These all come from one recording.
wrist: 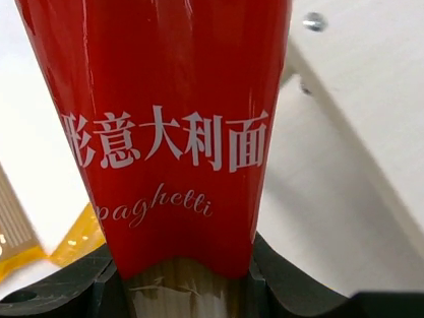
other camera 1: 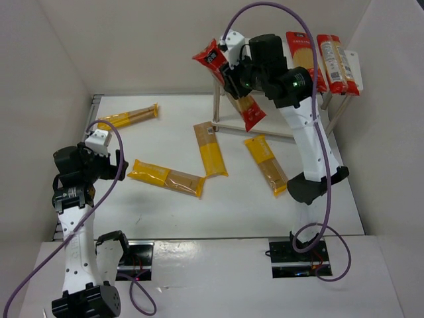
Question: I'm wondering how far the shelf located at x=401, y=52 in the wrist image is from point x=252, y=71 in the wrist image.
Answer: 21.1 cm.

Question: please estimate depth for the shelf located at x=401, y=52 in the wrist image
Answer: 24.6 cm.

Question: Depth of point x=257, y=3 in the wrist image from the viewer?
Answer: 6.7 cm.

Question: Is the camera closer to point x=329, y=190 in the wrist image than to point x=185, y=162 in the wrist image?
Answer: No.

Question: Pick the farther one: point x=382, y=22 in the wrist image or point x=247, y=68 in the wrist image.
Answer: Point x=382, y=22 in the wrist image.

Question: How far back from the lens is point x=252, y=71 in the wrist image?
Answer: 7.2 cm.

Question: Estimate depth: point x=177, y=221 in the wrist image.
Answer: 9.0 cm.

